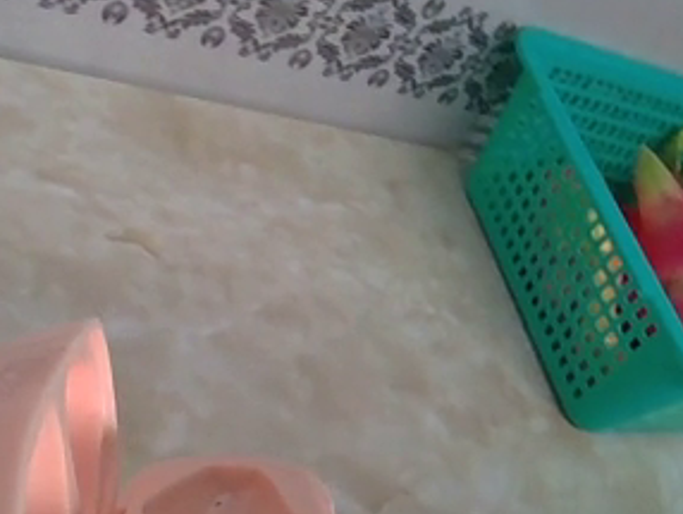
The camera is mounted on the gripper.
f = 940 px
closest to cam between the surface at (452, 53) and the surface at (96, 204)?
The surface at (96, 204).
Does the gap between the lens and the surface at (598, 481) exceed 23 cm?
Yes.
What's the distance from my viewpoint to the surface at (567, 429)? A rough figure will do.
Approx. 57 cm.
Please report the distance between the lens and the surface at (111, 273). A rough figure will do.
Approx. 44 cm.
